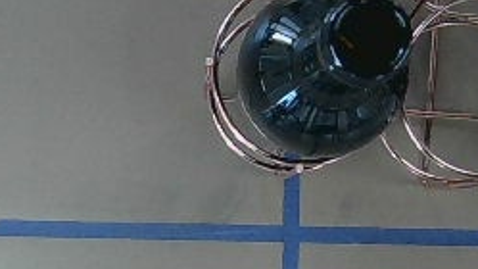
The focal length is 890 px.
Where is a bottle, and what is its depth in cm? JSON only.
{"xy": [327, 48], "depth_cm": 27.3}
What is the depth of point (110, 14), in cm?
52.5
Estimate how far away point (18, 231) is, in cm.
52.8
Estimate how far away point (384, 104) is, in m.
0.36
